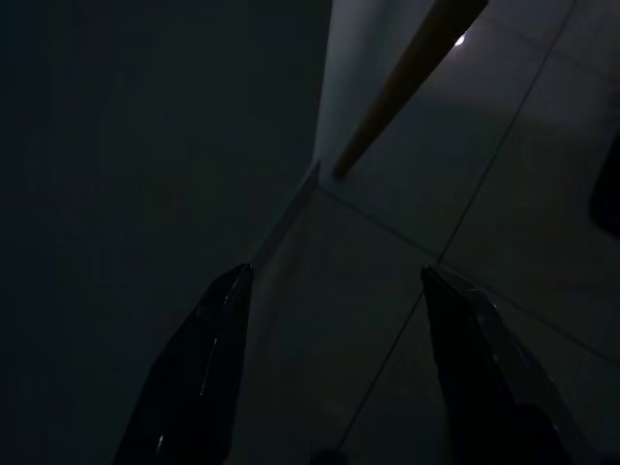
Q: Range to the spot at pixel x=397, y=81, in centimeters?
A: 53.9 centimeters
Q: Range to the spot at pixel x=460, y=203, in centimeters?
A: 82.8 centimeters
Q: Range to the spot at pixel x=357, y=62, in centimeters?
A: 90.0 centimeters
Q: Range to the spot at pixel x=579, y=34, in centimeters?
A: 93.1 centimeters
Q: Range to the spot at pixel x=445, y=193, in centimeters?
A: 83.3 centimeters
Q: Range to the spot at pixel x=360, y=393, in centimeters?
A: 70.8 centimeters
